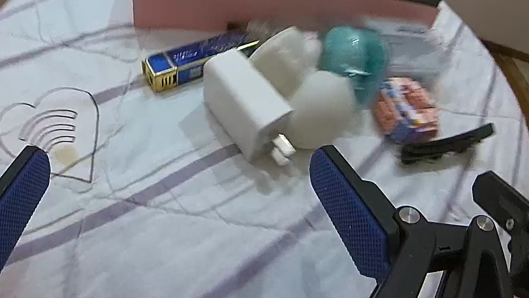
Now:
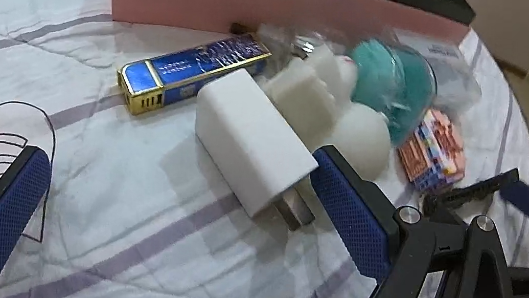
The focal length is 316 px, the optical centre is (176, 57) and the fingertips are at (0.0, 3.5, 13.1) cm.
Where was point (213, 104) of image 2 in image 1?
[214, 73]
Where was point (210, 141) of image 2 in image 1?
[214, 103]
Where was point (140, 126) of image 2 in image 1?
[161, 99]
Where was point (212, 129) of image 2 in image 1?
[214, 93]
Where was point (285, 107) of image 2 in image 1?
[263, 72]
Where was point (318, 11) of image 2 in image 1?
[299, 7]
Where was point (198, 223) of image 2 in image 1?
[209, 163]
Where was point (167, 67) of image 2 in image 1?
[179, 55]
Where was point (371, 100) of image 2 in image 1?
[334, 68]
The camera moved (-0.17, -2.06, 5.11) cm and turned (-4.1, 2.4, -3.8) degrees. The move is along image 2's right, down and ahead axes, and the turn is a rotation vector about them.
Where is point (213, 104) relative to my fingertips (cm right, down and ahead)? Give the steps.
Match in image 1: (214, 73)
Lens distortion: small
Corrected for the turn = (214, 73) rotated by (4.1, -2.4, 3.8) degrees = (200, 52)
Disparity in y = 52 - 104 = -52 px
Pixels from centre = 52 - 57 = -5 px
Depth = (focal length · move down - pixels from centre · move ahead) / disparity = (316 · (-2.06) - (-5) · 5.11) / (-52) = (-650.96 - (-25.55)) / (-52) = -625.41 / (-52) = 12.0 cm
Right of the camera = (x - centre x) · depth / focal length = (213 - 176) · 12.0 / 316 = 1.4 cm
Down from the camera = (y - centre y) · depth / focal length = (104 - 57) · 12.0 / 316 = 1.8 cm
From the fingertips = (right, down, depth) - fingertips = (1.4, 1.8, 12.0) - (0.0, 3.5, 13.1) = (1.4, -1.7, -1.1) cm
If I closed now, would that point be between the fingertips? no
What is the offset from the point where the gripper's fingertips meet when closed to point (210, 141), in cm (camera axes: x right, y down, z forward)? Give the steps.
Match in image 1: (214, 103)
Lens distortion: small
Corrected for the turn = (214, 103) rotated by (4.1, -2.4, 3.8) degrees = (198, 82)
Disparity in y = 82 - 141 = -59 px
Pixels from centre = 82 - 57 = 25 px
Depth = (focal length · move down - pixels from centre · move ahead) / disparity = (316 · (-2.06) - 25 · 5.11) / (-59) = (-650.96 - 127.75) / (-59) = -778.71 / (-59) = 13.2 cm
Right of the camera = (x - centre x) · depth / focal length = (210 - 176) · 13.2 / 316 = 1.4 cm
Down from the camera = (y - centre y) · depth / focal length = (141 - 57) · 13.2 / 316 = 3.5 cm
From the fingertips = (right, down, depth) - fingertips = (1.4, 3.5, 13.2) - (0.0, 3.5, 13.1) = (1.4, 0.0, 0.1) cm
If I closed now, would that point be between the fingertips? yes
